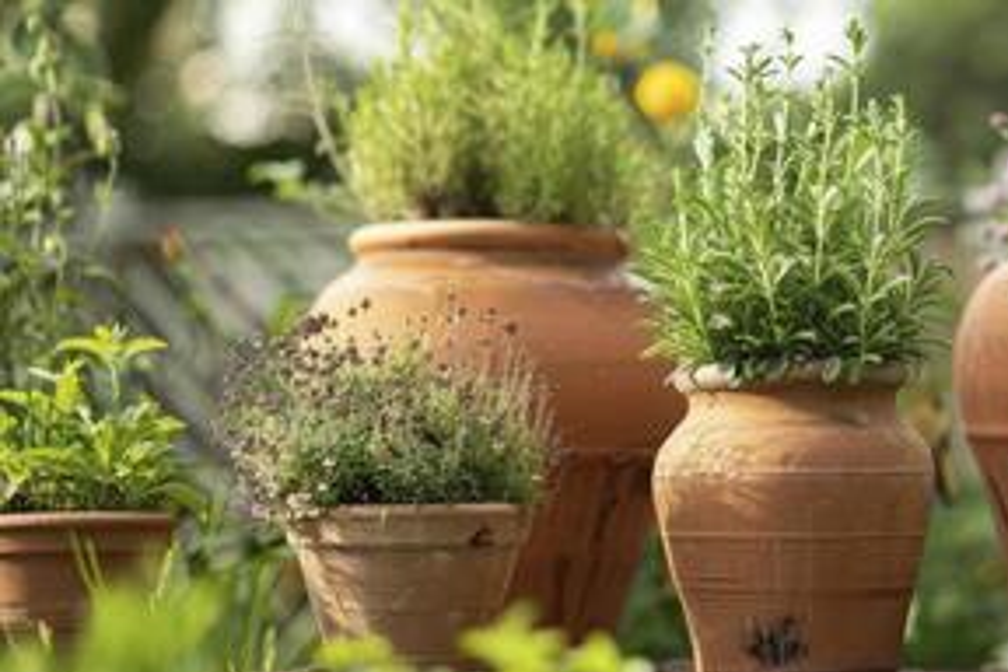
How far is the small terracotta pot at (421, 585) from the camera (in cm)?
350.6
